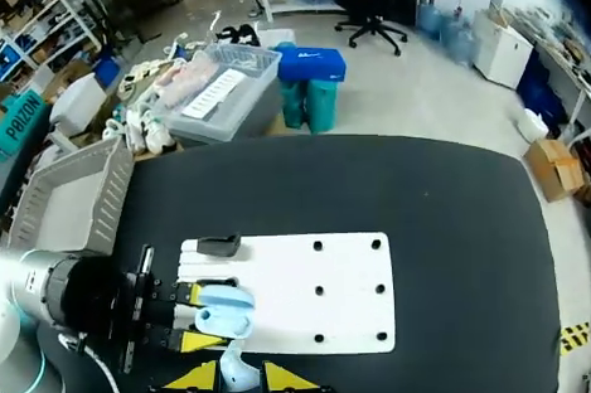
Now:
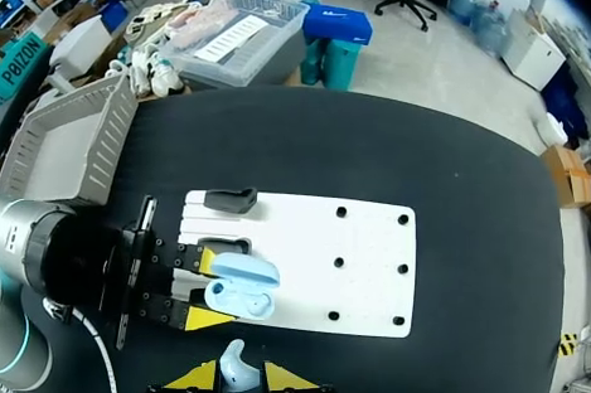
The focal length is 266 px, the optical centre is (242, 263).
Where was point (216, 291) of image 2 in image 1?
[204, 317]
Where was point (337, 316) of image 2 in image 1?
[322, 338]
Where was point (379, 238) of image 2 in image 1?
[355, 264]
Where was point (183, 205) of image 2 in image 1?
[179, 253]
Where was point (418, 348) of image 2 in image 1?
[405, 360]
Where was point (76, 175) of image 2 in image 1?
[83, 229]
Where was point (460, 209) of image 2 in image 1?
[432, 225]
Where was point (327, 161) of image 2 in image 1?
[302, 202]
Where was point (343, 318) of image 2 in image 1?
[328, 339]
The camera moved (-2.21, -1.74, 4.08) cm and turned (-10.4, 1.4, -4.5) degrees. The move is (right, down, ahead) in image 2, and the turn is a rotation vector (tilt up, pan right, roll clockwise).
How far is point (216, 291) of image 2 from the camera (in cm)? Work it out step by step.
Match in image 1: (204, 317)
Lens distortion: small
With the camera's turn undone = (204, 317) rotated by (10.4, -1.4, 4.5) degrees = (196, 265)
Parallax in y = 265 − 291 = -26 px
Pixels from centre = 265 − 263 = 2 px
Depth = (focal length × move down − pixels from centre × move ahead) / parallax = (266 × (-1.74) − 2 × 4.08) / (-26) = (-462.84 − 8.16) / (-26) = -471 / (-26) = 18.1 cm
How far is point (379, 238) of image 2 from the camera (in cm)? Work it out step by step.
Match in image 1: (355, 264)
Lens distortion: too large to triangulate
Estimated depth ≈ 28.6 cm
